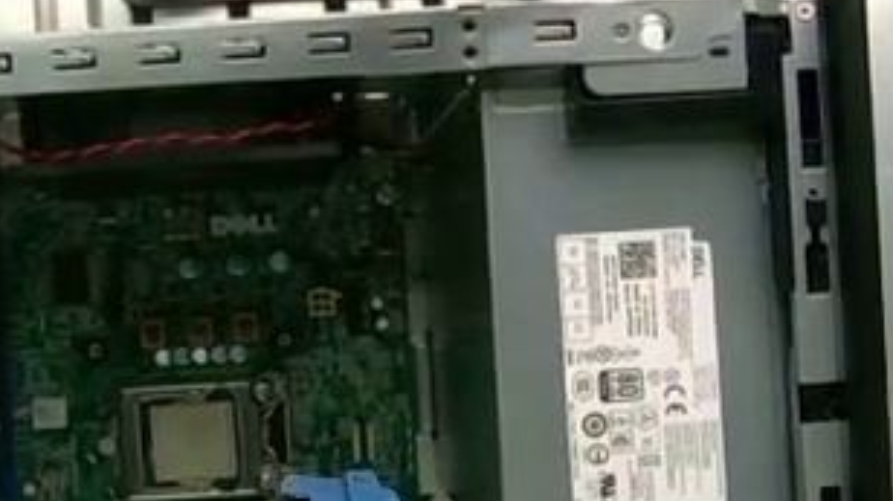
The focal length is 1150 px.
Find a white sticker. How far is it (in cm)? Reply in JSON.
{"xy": [639, 343], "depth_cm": 31.4}
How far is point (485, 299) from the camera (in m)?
0.324
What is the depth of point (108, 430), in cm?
45.3
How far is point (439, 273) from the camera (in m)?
0.428
